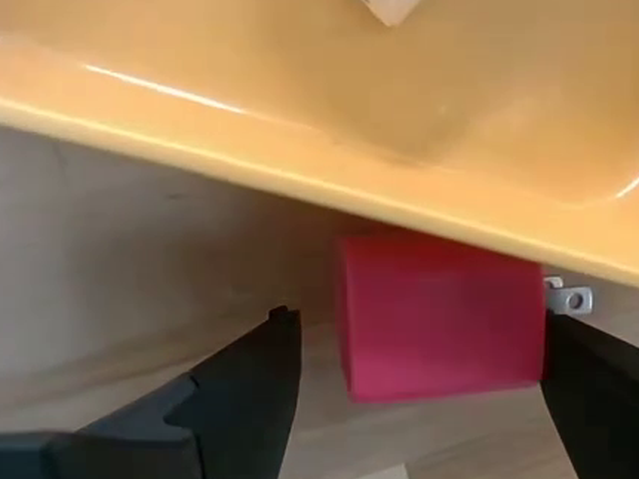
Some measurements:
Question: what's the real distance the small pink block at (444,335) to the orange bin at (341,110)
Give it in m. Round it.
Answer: about 0.06m

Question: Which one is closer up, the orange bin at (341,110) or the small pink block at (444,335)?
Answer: the small pink block

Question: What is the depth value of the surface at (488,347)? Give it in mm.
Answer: about 92mm

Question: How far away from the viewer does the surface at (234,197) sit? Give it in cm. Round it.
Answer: about 12cm

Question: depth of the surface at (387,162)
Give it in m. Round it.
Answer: about 0.12m

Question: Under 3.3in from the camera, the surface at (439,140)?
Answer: no

